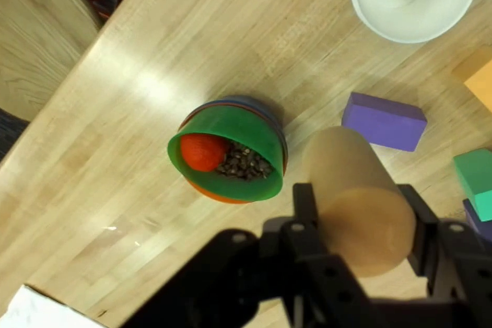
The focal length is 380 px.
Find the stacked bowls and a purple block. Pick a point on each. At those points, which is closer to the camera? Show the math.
Stacked bowls: at (233, 120), depth ≈ 34.4 cm
Purple block: at (385, 124), depth ≈ 38.0 cm
Depths: 34.4 < 38.0
Closer to the camera: stacked bowls
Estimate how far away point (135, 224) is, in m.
0.532
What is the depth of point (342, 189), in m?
0.141
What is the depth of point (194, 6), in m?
0.379
